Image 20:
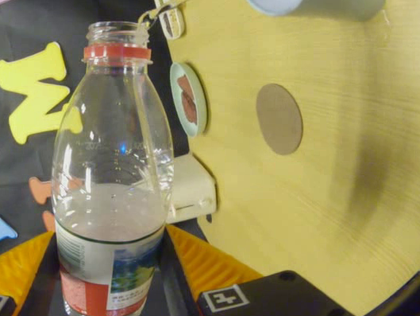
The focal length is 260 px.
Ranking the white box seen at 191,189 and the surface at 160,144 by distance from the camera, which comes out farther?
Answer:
white box seen at 191,189
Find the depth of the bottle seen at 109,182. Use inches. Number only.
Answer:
3.6
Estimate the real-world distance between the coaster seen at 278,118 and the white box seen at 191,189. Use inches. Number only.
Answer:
13.7
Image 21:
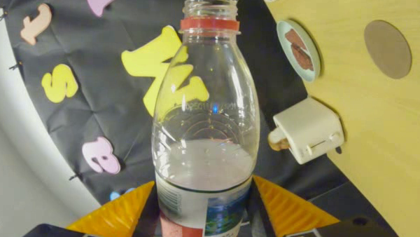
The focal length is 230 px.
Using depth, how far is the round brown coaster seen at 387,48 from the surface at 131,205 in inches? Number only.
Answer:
14.2
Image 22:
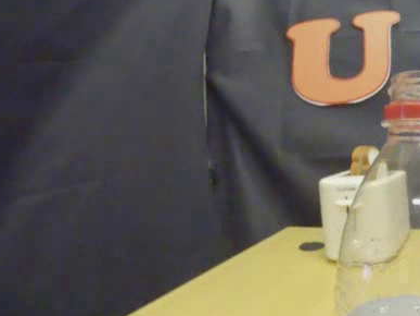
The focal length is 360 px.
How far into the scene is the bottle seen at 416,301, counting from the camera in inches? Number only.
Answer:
3.0
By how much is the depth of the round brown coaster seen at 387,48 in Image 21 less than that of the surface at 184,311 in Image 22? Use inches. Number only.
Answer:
9.2
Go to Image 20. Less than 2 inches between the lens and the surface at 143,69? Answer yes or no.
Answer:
No.
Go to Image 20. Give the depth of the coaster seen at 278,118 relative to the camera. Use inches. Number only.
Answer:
12.8
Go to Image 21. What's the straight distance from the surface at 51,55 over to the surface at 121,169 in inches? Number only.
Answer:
33.6
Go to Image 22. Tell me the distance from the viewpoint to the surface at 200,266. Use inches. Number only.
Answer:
39.7
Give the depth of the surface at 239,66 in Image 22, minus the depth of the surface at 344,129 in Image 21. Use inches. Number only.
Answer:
18.5
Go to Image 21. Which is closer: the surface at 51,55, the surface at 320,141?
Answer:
surface at 320,141
